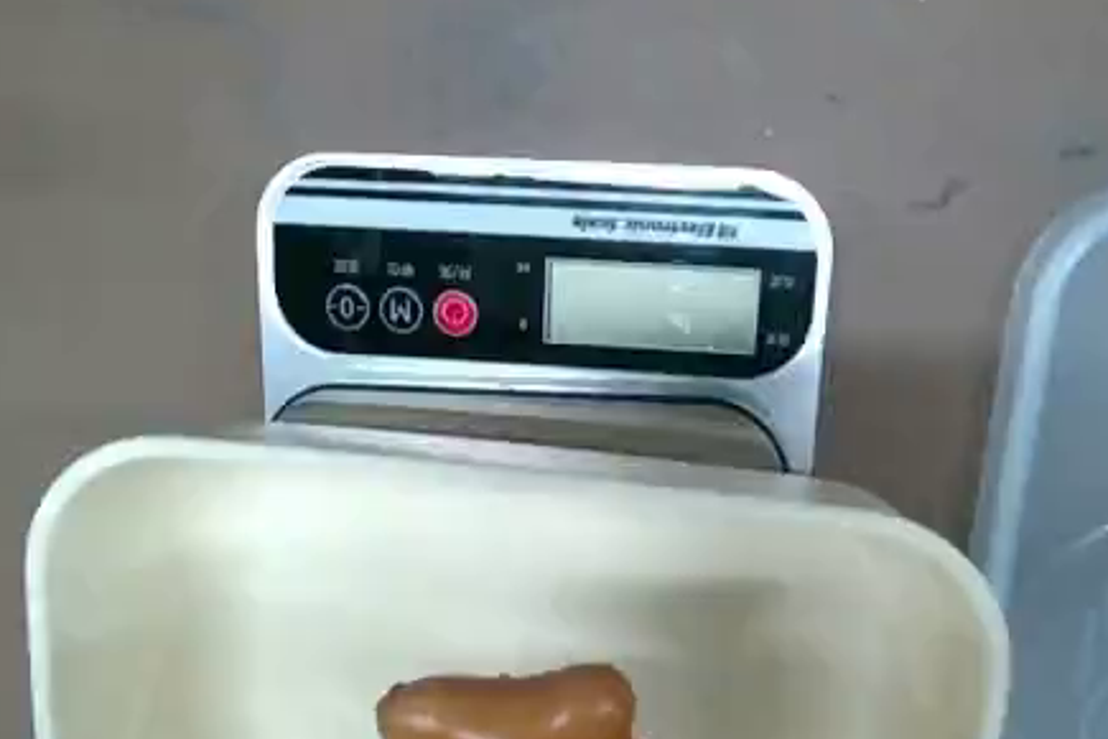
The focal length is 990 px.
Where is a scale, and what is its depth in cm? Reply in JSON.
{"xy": [515, 301], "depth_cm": 25.2}
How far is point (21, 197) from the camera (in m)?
0.273
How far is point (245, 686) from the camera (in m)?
0.256
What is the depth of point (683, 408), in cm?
25.5
